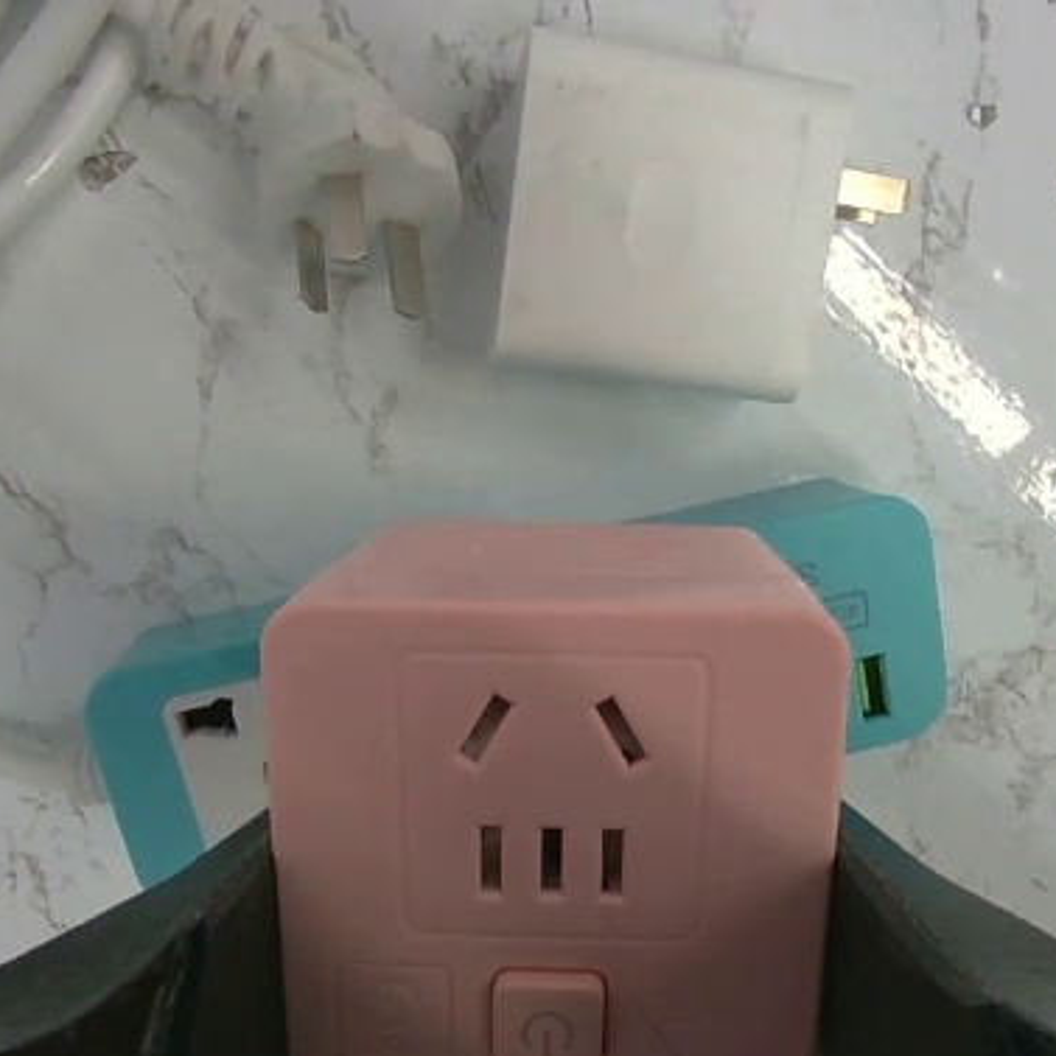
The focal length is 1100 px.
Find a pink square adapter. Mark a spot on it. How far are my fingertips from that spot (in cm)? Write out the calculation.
Where the fingertips would meet: pixel (558, 813), depth ~ 14.9 cm
Pink square adapter: pixel (558, 740), depth ~ 11.0 cm
Forward = object depth - fingertip depth = 11.0 - 14.9 = -3.9 cm
Right of the fingertips ~ 0.0 cm
Down from the fingertips ~ -1.2 cm
Straight-line distance = sqrt(forward**2 + right**2 + down**2) = sqrt((-3.9)**2 + 0.0**2 + (-1.2)**2) = 4.1 cm
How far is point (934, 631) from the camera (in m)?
0.208
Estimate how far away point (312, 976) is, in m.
0.116
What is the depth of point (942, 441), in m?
0.231
